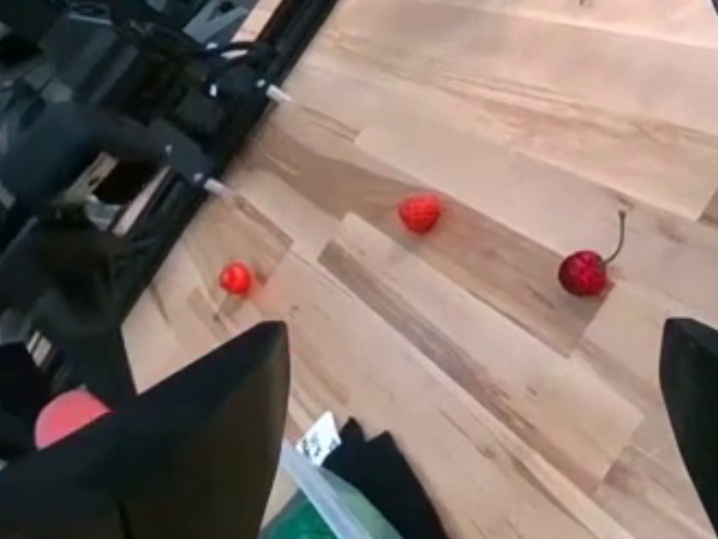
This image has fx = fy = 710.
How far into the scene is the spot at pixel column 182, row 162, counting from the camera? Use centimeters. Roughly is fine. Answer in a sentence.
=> The camera's distance to the spot at pixel column 182, row 162 comes out to 70 centimeters.
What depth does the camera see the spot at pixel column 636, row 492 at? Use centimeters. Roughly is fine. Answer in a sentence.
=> In camera coordinates, the spot at pixel column 636, row 492 has a depth of 29 centimeters.
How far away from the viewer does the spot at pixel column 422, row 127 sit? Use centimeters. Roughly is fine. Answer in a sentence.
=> In camera coordinates, the spot at pixel column 422, row 127 has a depth of 49 centimeters.
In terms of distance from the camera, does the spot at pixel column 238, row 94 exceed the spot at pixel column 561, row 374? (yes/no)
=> Yes.
